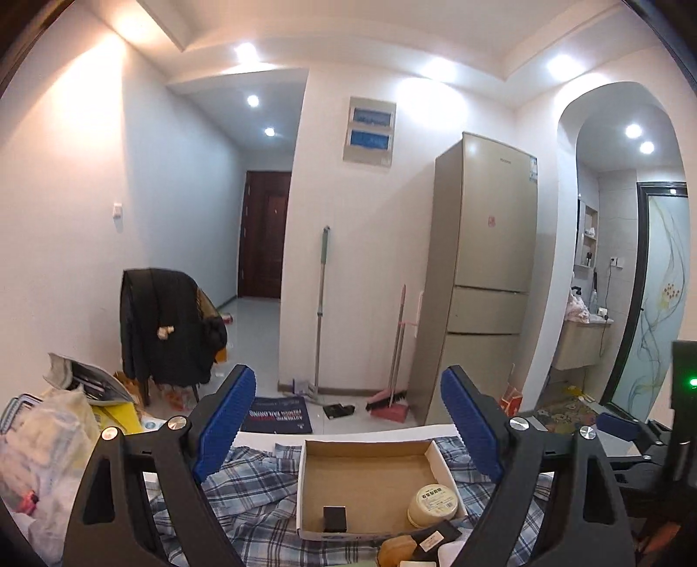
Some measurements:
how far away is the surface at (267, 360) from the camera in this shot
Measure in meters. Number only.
2.29
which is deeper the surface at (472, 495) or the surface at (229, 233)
surface at (229, 233)
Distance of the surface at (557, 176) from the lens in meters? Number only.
1.24
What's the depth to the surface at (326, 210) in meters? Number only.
1.65
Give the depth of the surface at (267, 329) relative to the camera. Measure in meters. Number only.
3.08
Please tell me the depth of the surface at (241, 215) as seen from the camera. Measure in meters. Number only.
4.09
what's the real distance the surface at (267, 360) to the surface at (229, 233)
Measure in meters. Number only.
2.35
